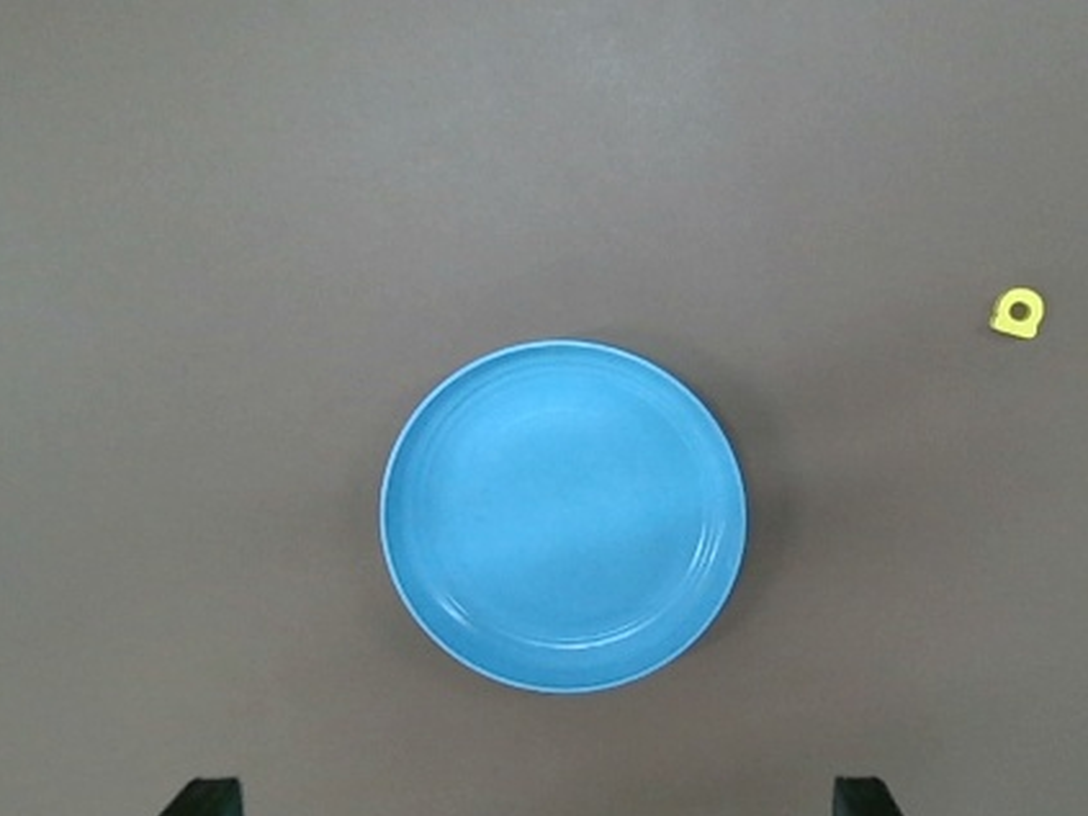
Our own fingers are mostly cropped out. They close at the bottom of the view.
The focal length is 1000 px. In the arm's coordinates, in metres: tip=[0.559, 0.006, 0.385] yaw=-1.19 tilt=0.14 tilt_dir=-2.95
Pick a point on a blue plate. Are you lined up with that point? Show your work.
Blue plate: pixel (567, 516)
Spot straight below the gripper: (603, 379)
Offset right in the image ≈ -0.022 m
Offset up in the image ≈ -0.077 m
Image right, in the arm's axes = (cos(yaw), sin(yaw)) = (cos(-1.19), sin(-1.19)) = (0.372, -0.928)
Image up, in the arm's axes = (-sin(yaw), cos(yaw)) = (0.928, 0.372)
Move = offset right × image right + offset up × image up = -0.022 × (0.372, -0.928) + (-0.077) × (0.928, 0.372) = (-0.080, -0.008) m
Goal = tip + move = (0.559, 0.006) + (-0.080, -0.008) = (0.479, -0.002) m
Length of the move = √((-0.080)² + (-0.008)²) = 0.080 m
Lined up (within 0.02 m)? 0.080 ≥ 0.02, so no
